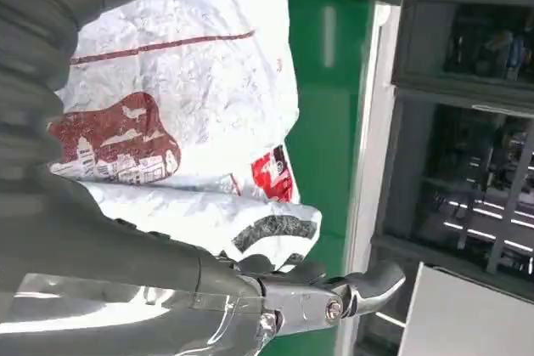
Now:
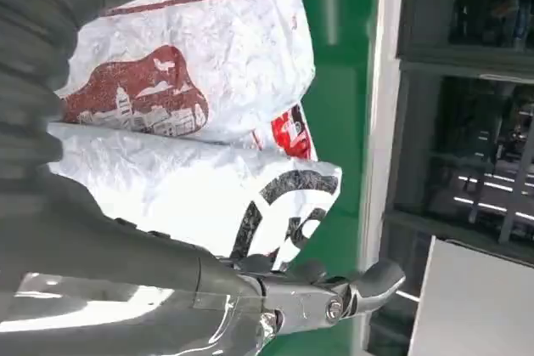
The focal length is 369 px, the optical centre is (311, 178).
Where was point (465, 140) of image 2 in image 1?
[457, 166]
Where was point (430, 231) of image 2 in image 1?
[418, 257]
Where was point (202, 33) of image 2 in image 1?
[178, 79]
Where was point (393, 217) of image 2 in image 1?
[382, 242]
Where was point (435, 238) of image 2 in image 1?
[422, 264]
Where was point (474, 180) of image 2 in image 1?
[464, 206]
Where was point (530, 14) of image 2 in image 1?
[523, 48]
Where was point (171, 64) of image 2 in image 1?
[142, 111]
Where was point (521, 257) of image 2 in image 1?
[508, 287]
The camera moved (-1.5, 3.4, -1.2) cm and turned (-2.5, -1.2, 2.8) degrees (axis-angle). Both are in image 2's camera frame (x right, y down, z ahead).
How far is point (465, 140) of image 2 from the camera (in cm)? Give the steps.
In image 1: (457, 166)
Lens distortion: small
With the camera's turn undone = (457, 166) rotated by (2.5, 1.2, -2.8) degrees = (465, 142)
Parallax in y = 142 - 140 = 2 px, too small to triangulate
Estimated depth ~ 261.2 cm
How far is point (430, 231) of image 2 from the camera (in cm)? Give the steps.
In image 1: (418, 257)
Lens distortion: small
With the camera's turn undone = (418, 257) rotated by (2.5, 1.2, -2.8) degrees = (429, 235)
Parallax in y = 235 - 231 = 4 px, too small to triangulate
Estimated depth ~ 286.4 cm
